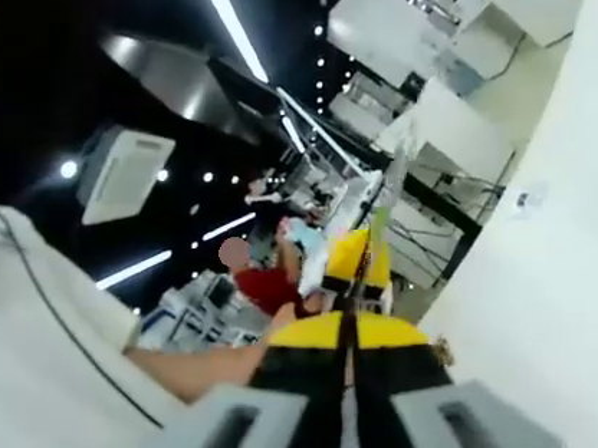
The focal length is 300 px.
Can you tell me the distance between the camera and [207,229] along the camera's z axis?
5.390 meters

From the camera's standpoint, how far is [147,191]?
299.6cm

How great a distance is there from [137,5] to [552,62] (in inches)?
133.31

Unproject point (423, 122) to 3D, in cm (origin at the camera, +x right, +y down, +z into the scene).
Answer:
(78.7, -64.2, 173.0)

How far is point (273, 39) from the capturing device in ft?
11.598

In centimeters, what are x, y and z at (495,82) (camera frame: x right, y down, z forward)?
(227.8, -163.2, 270.2)

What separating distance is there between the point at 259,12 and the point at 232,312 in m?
4.517

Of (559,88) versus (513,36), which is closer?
(559,88)

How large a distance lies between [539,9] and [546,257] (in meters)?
2.696

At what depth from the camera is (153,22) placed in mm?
1833

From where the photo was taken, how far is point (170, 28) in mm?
2031

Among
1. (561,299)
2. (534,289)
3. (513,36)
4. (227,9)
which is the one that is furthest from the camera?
(513,36)

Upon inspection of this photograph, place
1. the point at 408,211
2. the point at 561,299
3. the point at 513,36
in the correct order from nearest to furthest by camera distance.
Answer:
the point at 561,299 → the point at 408,211 → the point at 513,36

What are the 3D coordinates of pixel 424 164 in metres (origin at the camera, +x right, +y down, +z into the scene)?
(0.848, -0.396, 1.886)

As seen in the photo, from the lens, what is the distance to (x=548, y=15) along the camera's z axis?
4.513ft

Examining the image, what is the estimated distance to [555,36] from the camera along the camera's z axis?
1508 mm

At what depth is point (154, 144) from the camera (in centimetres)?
258.9

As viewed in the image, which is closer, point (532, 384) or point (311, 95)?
point (532, 384)

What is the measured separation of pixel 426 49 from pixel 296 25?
192.7cm

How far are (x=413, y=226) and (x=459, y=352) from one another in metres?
1.659

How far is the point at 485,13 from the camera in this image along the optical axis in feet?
7.740

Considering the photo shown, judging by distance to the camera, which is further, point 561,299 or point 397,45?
point 397,45

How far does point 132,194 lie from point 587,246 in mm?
3283
